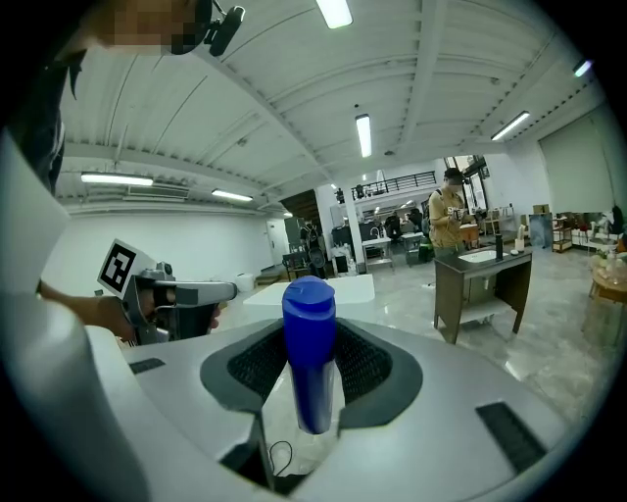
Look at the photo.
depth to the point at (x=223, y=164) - 2.27 m
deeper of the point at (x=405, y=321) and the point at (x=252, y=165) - The point at (x=252, y=165)
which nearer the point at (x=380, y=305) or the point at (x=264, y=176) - The point at (x=380, y=305)
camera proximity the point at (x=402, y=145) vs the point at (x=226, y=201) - The point at (x=402, y=145)
